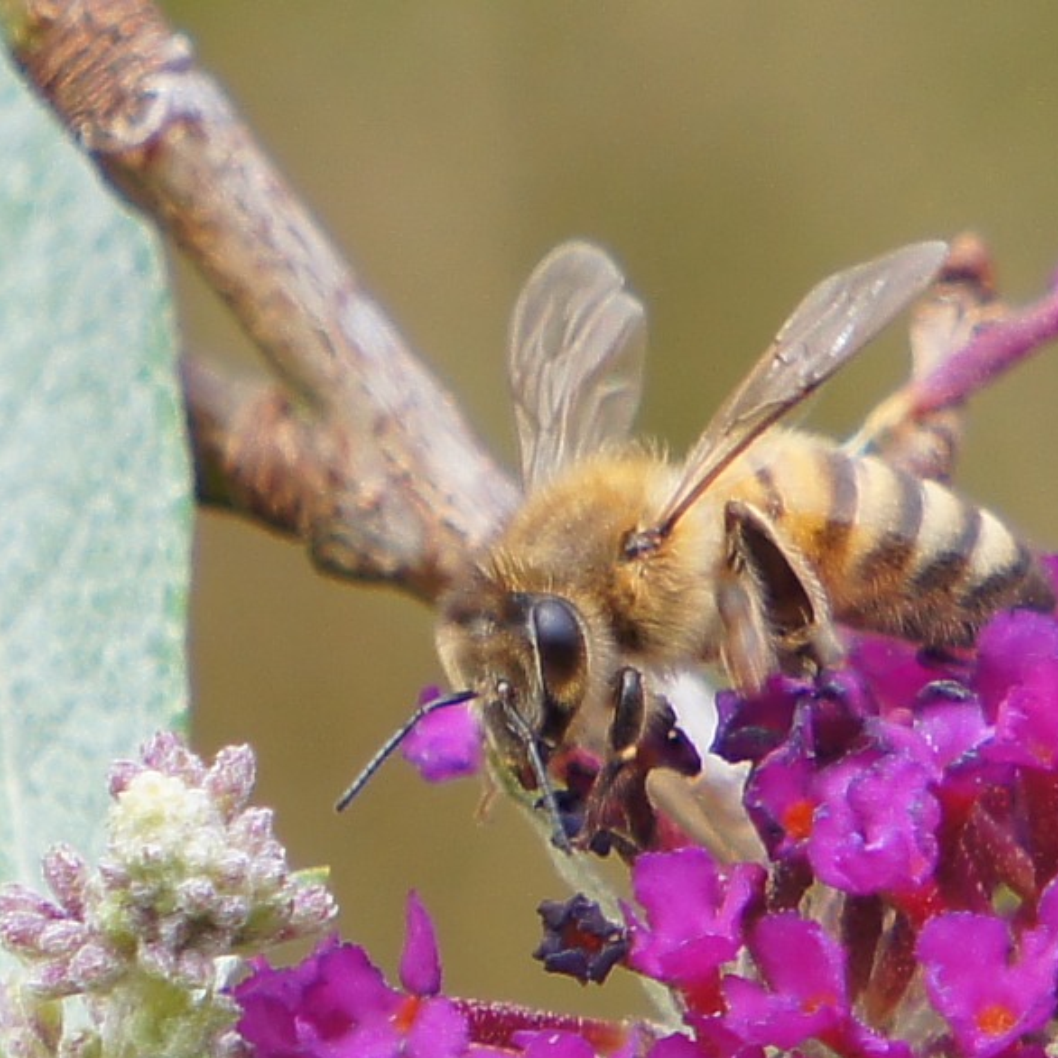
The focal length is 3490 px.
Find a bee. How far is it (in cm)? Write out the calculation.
Location: (701, 526)
Edges: (441, 612), (983, 506)
Span in the image = √((983 - 441)² + (612 - 506)²) = 552 px
Actual span ≈ 1.2 cm
Distance = focal length × actual span / span in the image = 3490 × 1.2 / 552 = 7.6 cm
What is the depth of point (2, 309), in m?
0.075
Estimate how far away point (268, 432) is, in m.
0.083
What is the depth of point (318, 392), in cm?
8.2
